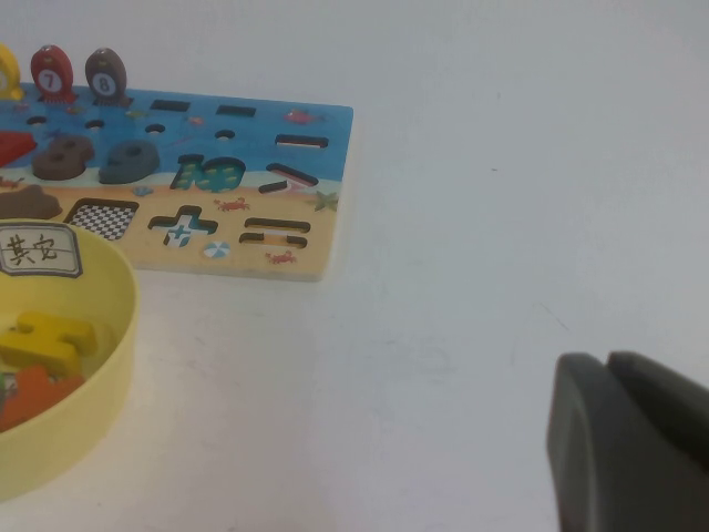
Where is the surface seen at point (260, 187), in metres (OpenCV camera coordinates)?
(-0.049, -0.050, 0.388)

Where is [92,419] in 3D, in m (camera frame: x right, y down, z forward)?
(-0.091, 0.052, 0.242)

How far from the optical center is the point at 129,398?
274mm

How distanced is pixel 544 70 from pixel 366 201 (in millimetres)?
230

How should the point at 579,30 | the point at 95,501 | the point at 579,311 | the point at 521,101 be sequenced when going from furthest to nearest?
the point at 579,30 → the point at 521,101 → the point at 579,311 → the point at 95,501

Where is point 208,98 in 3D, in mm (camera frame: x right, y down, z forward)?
(-95, -122, 467)

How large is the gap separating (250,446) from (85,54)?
396 millimetres

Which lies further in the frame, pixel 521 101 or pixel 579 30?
pixel 579 30

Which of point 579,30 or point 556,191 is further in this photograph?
point 579,30

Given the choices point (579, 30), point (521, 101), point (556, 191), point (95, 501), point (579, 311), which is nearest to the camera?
point (95, 501)

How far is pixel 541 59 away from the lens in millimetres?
539

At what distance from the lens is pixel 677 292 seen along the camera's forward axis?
329mm

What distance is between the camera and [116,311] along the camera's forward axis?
283 mm

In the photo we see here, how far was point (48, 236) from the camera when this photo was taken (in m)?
0.284

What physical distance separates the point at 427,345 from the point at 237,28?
38.9 cm

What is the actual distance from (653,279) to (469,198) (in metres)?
0.107

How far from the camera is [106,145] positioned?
0.415m

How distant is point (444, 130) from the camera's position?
448 mm

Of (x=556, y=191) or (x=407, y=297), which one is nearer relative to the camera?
(x=407, y=297)

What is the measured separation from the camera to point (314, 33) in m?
0.570

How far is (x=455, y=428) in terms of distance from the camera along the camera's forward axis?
0.265 metres

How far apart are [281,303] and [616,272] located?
0.169 m

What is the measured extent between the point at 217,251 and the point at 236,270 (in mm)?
19
